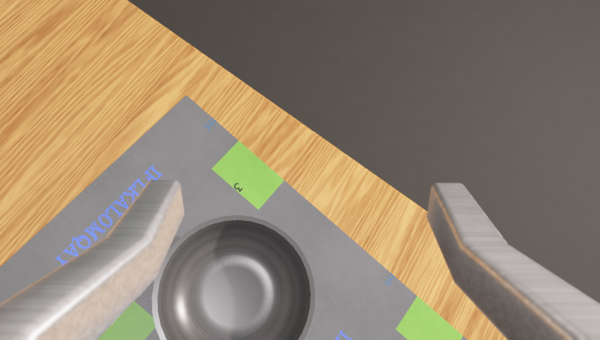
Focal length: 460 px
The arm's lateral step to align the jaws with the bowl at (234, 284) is 45 millimeters to the left.
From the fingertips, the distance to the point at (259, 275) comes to 172 millimeters.
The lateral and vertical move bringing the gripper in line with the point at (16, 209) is 174 millimeters to the left and 77 millimeters down.
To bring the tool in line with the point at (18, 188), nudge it left.
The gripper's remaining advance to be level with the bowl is 108 millimeters.
